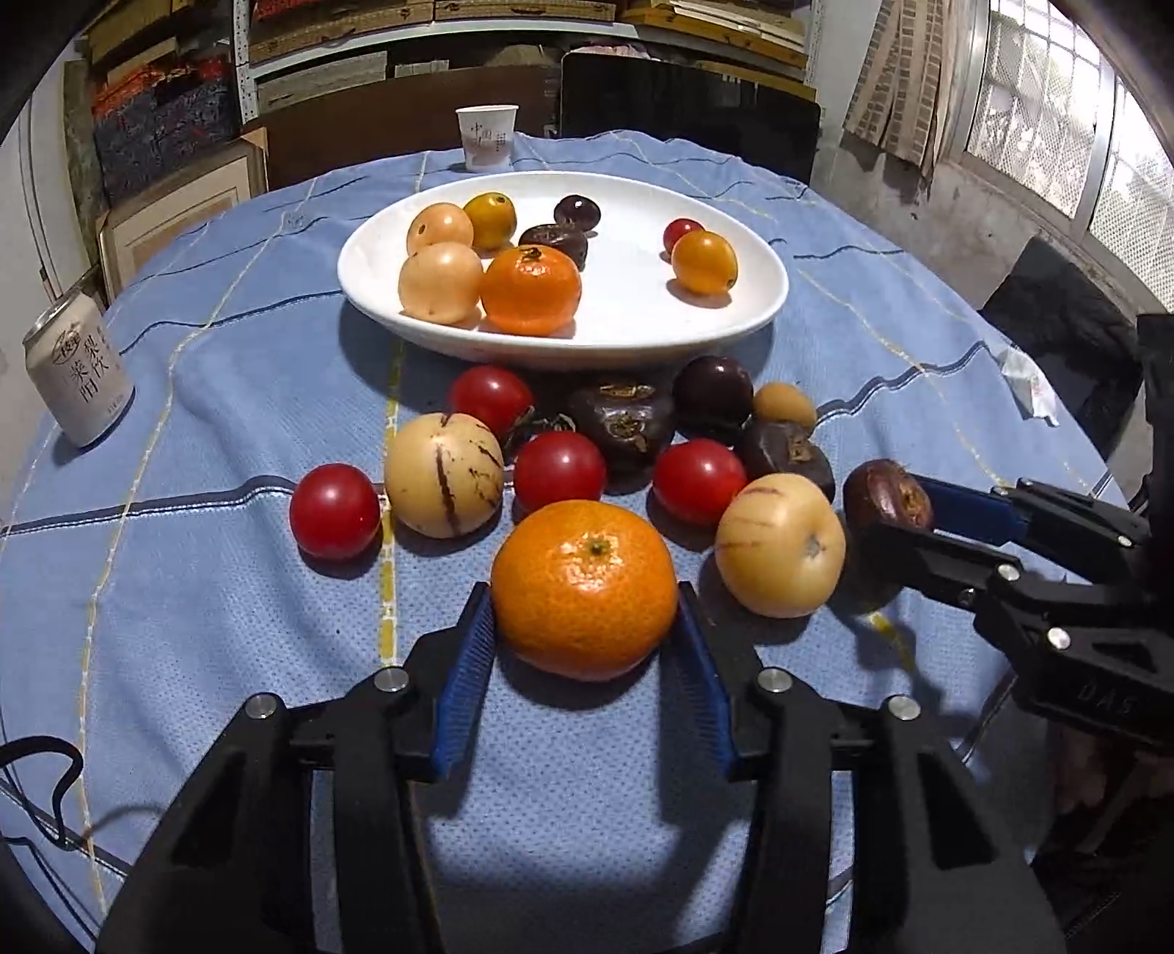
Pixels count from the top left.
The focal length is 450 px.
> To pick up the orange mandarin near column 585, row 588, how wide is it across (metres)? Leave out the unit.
0.047
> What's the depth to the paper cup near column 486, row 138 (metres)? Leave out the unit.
0.396
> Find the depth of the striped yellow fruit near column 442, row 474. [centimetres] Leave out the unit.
12.5
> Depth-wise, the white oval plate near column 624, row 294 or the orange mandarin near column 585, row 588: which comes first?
orange mandarin
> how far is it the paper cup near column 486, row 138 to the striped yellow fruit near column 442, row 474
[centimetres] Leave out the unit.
48.1
